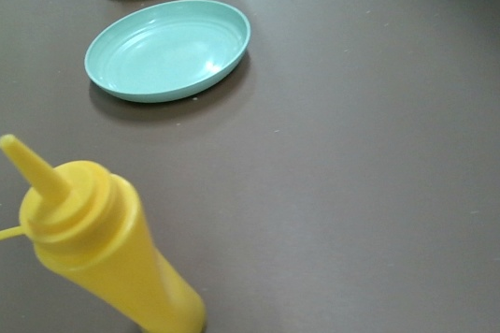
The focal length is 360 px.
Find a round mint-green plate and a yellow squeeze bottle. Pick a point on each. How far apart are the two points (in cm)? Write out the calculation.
Round mint-green plate: at (168, 50), depth ≈ 44.9 cm
Yellow squeeze bottle: at (83, 221), depth ≈ 13.4 cm
Gap in the image plane ≈ 21.1 cm
Depth gap = 44.9 − 13.4 = 31.5 cm
Straight-line distance = √(gap in the image plane² + depth gap²) = √(21.1² + 31.5²) = 37.9 cm
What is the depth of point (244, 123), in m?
0.363
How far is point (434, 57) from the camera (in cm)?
38.1
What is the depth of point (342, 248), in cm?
27.1
